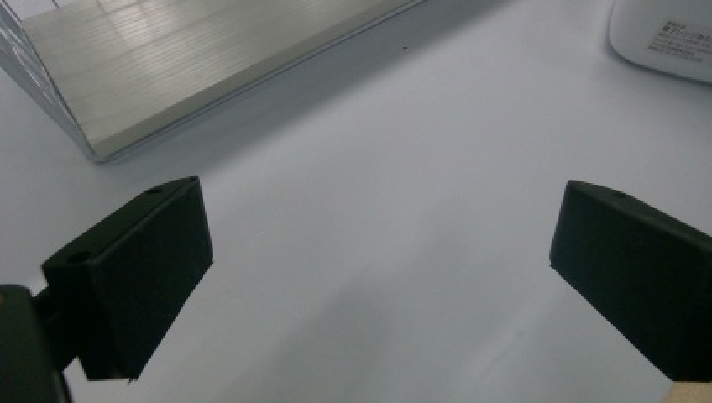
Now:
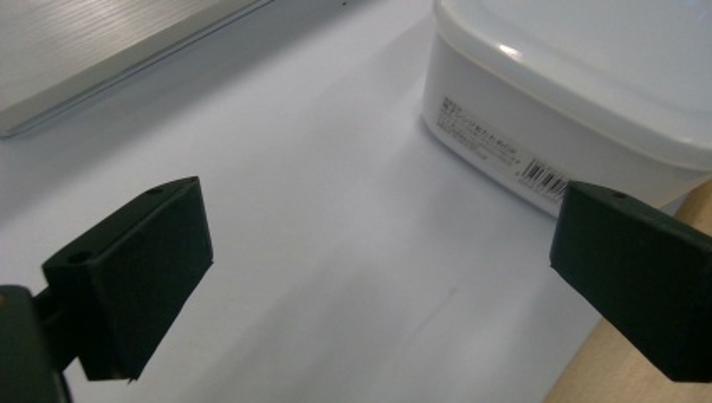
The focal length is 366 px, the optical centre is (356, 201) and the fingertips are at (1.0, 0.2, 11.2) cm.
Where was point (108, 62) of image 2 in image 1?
[193, 98]
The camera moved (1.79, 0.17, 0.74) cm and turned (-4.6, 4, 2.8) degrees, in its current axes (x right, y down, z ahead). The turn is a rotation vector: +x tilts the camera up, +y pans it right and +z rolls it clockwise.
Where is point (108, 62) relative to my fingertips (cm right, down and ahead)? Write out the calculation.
In image 1: (193, 98)
Lens distortion: small
Corrected for the turn = (193, 98) rotated by (4.6, -4, -2.8) degrees = (151, 70)
Parallax in x = 151 - 108 = 43 px
Pixels from centre = 151 - 356 = -205 px
Depth = (focal length · move right - pixels from centre · move ahead) / parallax = (366 · 1.79 - (-205) · 0.74) / 43 = (655.14 - (-151.7)) / 43 = 806.84 / 43 = 18.8 cm
Right of the camera ≈ -12.9 cm
Down from the camera ≈ -7.2 cm
Offset = (right, down, depth) - fingertips = (-12.9, -7.2, 18.8) - (1.0, 0.2, 11.2) = (-13.9, -7.4, 7.6) cm
Between the fingers? no
